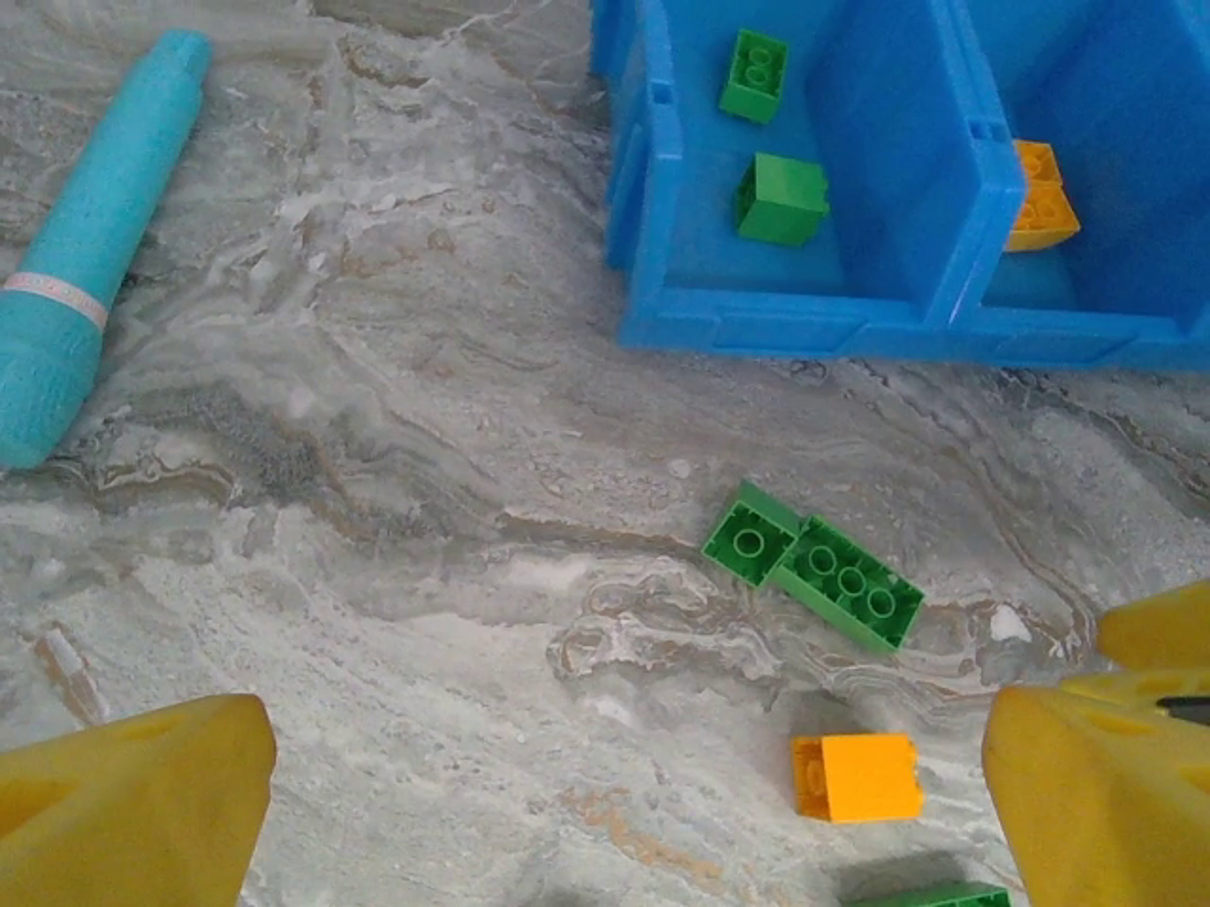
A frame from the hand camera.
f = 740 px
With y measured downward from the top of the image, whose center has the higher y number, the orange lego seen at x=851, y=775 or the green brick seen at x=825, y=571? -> the orange lego
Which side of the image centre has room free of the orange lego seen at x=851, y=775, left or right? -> left
